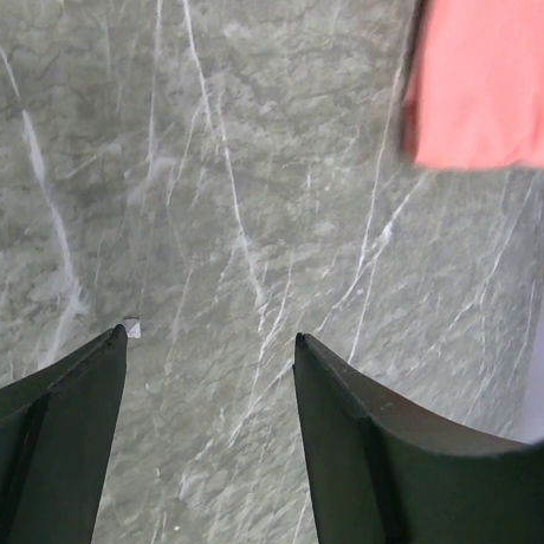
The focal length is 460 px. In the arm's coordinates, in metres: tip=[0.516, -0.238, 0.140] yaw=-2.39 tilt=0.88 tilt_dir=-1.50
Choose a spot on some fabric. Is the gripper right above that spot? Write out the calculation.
Fabric: at (509, 77)
Where the gripper would land: (79, 276)
Offset right in the picture ~ 0.343 m
Offset up in the picture ~ 0.134 m
Picture right, in the arm's axes = (cos(yaw), sin(yaw)) = (cos(-2.39), sin(-2.39)) = (-0.731, -0.683)
Picture up, in the arm's axes = (-sin(yaw), cos(yaw)) = (0.683, -0.731)
Move = offset right * picture right + offset up * picture up = 0.343 * (-0.731, -0.683) + 0.134 * (0.683, -0.731) = (-0.159, -0.332) m
Goal = tip + move = (0.516, -0.238) + (-0.159, -0.332) = (0.357, -0.570) m
Length of the move = sqrt((-0.159)**2 + (-0.332)**2) = 0.368 m
Lined up (within 0.02 m)? 0.368 >= 0.02, so no
